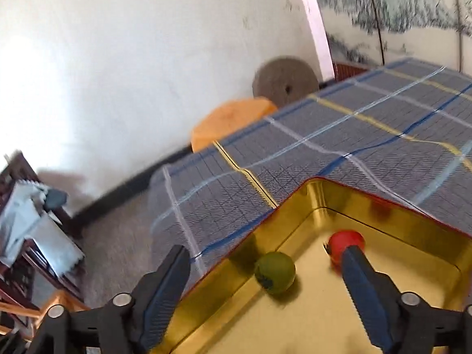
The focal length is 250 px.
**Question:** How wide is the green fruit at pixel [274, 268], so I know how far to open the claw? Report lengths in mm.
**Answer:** 34 mm

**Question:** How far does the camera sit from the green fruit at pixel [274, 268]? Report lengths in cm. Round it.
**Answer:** 20 cm

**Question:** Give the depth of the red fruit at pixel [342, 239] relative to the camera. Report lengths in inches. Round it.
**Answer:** 8 in

